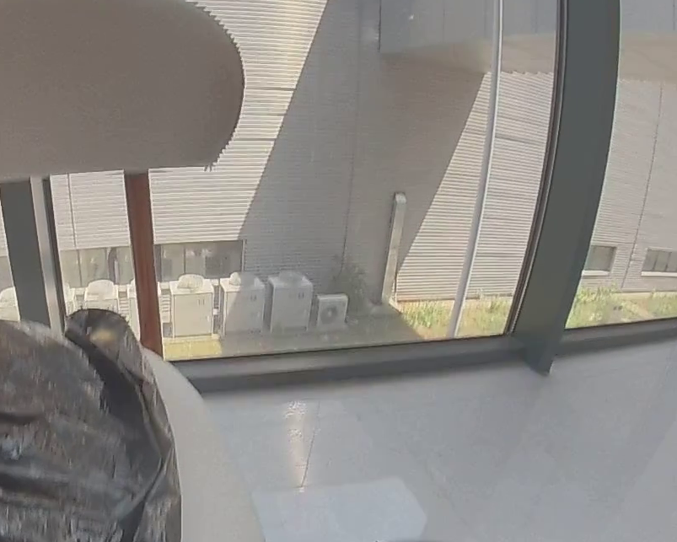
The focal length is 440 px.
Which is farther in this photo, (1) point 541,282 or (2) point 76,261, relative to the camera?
(1) point 541,282

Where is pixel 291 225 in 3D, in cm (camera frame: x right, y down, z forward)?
(-10.9, -10.8, 107.2)

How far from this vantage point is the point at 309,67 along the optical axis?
973 millimetres

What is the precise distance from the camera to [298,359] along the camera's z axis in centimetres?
115.0

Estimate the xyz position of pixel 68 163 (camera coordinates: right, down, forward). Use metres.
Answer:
(-0.220, -0.101, 0.325)

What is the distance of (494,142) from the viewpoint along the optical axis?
127.6 centimetres

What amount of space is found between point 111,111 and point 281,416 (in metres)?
0.845

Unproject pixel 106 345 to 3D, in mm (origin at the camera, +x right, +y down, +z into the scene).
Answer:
(-185, 59, 319)

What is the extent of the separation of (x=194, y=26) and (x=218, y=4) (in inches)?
25.58

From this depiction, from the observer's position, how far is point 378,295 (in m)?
1.253

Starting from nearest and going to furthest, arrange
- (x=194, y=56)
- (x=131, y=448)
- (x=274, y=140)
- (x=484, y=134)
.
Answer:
(x=131, y=448) < (x=194, y=56) < (x=274, y=140) < (x=484, y=134)

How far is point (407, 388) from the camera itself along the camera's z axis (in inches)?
48.34

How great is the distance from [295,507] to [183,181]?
0.713 metres

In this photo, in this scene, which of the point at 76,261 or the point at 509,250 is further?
the point at 509,250

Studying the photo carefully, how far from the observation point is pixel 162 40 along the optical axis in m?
0.302

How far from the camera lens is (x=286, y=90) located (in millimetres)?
964

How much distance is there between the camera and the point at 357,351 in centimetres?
125.4

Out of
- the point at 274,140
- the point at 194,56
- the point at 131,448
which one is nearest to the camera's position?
the point at 131,448

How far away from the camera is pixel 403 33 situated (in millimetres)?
1058

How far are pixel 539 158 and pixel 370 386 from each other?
0.846 m

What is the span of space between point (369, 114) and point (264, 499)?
87.8cm

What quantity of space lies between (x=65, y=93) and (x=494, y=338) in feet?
4.744
